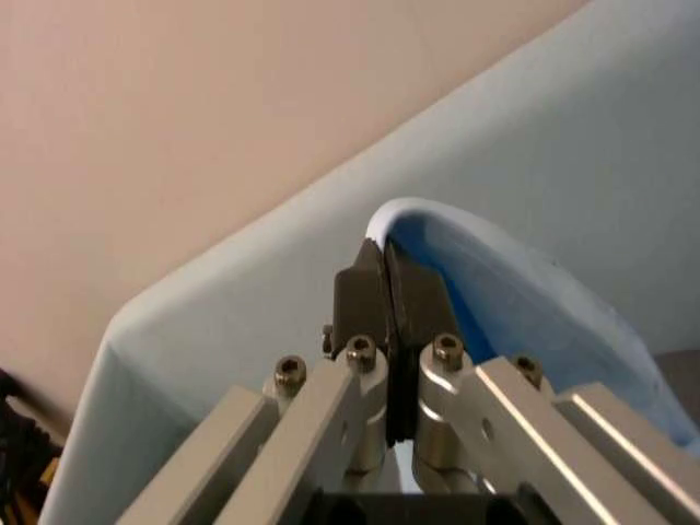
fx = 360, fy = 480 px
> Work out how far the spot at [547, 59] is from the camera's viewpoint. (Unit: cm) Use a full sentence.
The z-distance from the camera to the spot at [547, 59] is 43.0 cm.
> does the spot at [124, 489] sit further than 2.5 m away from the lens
nope
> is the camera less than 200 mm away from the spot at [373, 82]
nope
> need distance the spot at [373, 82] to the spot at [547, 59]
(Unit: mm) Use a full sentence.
Going straight from the spot at [373, 82] to the spot at [547, 59] covers 262 mm.
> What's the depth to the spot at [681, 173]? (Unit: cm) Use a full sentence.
From the lens, the spot at [681, 173] is about 38.9 cm away.
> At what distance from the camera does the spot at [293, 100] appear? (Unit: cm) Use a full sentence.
In camera coordinates, the spot at [293, 100] has a depth of 65.6 cm.
